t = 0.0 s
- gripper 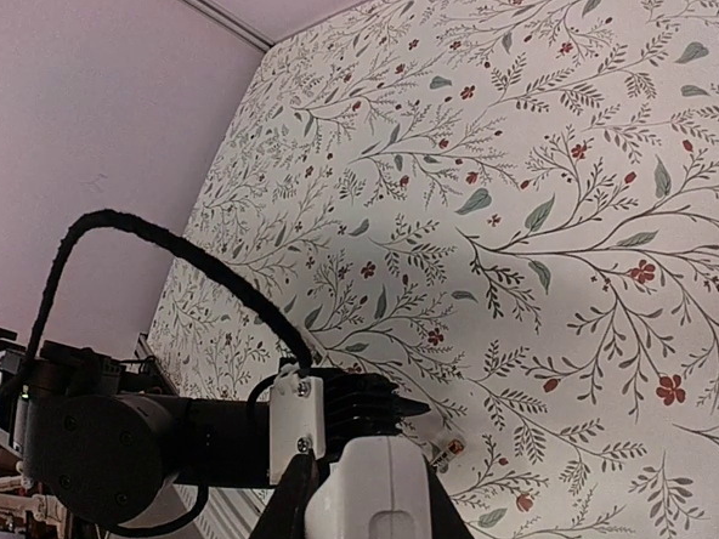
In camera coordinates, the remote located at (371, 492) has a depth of 0.06 m.
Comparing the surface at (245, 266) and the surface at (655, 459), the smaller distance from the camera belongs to the surface at (655, 459).
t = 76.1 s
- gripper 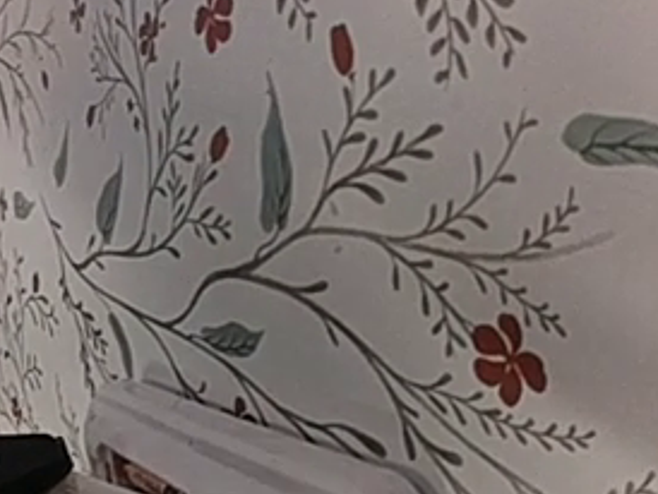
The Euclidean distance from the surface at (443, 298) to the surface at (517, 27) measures 0.04 m.
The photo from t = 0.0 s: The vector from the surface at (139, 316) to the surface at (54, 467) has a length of 0.78 m.
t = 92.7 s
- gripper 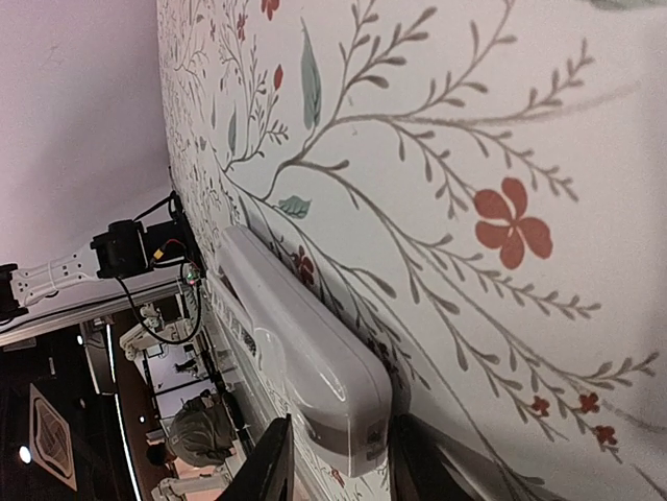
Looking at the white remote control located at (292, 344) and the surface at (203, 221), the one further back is the surface at (203, 221).
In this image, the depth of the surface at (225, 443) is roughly 2.53 m.
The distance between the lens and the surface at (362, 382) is 0.08 m.
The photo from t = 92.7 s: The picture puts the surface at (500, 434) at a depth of 0.06 m.
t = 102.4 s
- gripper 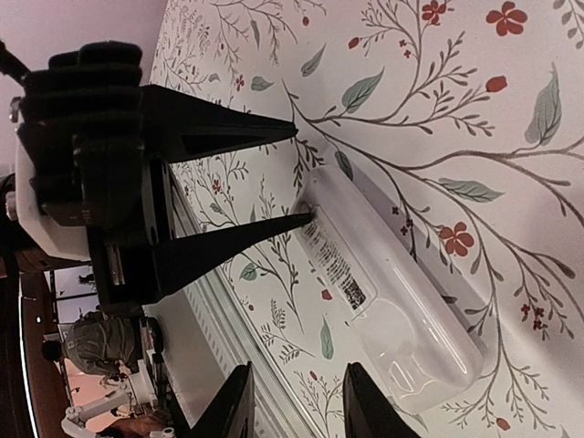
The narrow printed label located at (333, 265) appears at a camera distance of 0.15 m.
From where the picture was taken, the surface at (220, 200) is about 0.30 m away.
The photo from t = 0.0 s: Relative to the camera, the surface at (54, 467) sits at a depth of 0.13 m.
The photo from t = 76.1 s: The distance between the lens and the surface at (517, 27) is 0.11 m.
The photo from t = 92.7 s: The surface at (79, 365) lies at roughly 3.94 m from the camera.
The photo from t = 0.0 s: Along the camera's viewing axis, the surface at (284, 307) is 0.47 m out.
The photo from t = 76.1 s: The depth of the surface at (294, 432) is 0.17 m.
